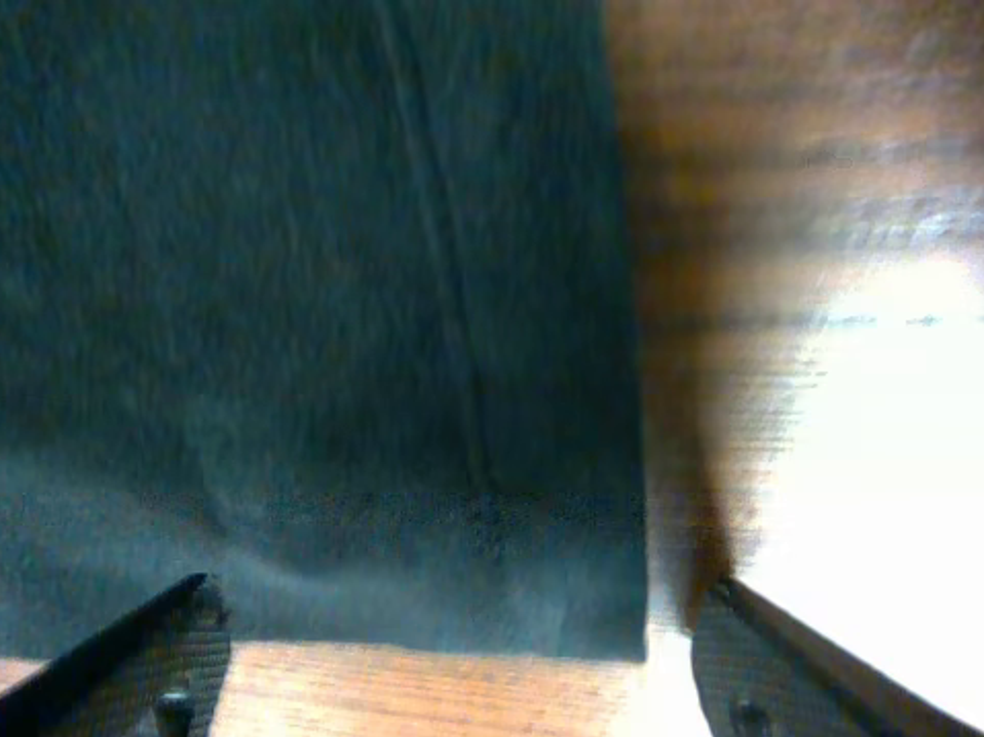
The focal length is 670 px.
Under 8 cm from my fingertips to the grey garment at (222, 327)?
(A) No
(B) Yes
B
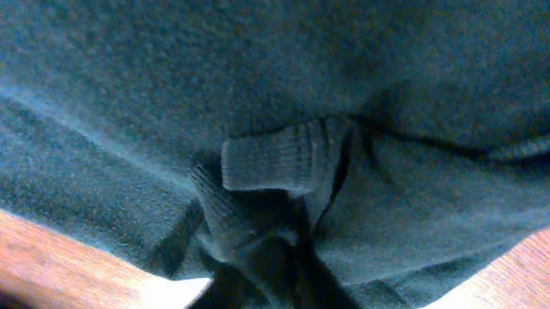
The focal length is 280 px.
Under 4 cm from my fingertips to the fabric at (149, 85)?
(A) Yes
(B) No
B
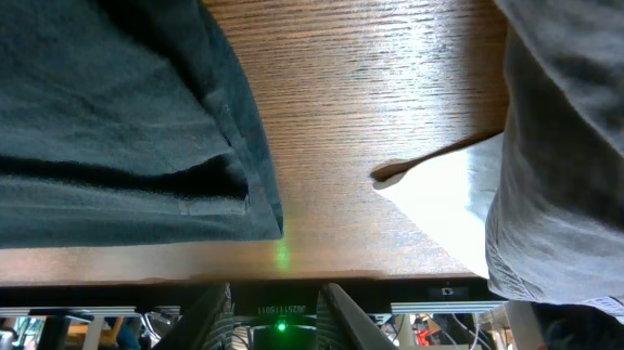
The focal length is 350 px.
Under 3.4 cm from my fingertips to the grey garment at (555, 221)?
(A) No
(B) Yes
A
